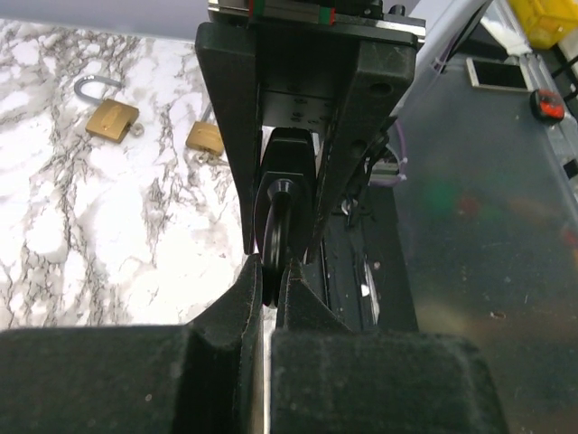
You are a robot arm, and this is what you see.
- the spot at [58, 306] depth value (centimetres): 41.6
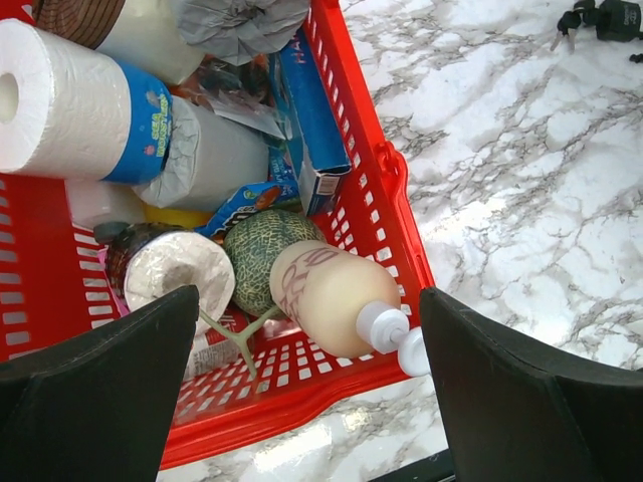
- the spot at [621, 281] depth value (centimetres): 51.6
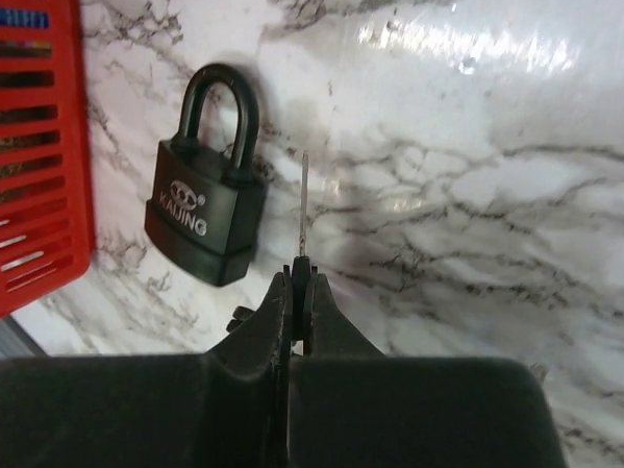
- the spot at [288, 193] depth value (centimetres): 17.3
